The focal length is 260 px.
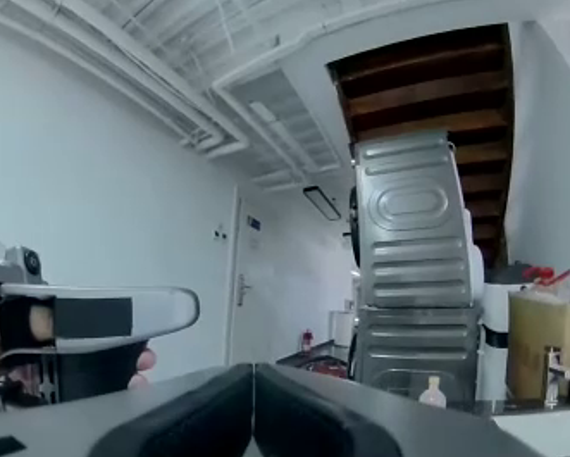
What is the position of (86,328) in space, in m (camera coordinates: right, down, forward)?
(-0.084, 0.043, 0.088)

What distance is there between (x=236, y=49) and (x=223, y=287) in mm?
2025

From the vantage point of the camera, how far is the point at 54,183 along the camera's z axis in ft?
3.869

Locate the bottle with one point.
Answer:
(433, 392)

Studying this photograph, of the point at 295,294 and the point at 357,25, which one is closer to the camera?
the point at 357,25

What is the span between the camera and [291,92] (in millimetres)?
2080

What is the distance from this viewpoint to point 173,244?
194.6 cm

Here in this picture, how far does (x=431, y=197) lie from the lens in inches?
43.18

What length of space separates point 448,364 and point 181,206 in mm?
2074

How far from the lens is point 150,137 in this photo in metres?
1.841

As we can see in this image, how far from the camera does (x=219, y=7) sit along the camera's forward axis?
4.159 feet

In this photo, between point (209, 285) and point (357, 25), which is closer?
point (357, 25)

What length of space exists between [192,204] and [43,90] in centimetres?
141.0

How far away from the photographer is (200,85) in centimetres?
182.4

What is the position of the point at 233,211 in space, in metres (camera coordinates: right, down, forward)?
(-0.541, -0.183, 2.678)

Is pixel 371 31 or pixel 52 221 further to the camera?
pixel 371 31

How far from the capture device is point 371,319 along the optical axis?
1.082 m

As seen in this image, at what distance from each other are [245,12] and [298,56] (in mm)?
421
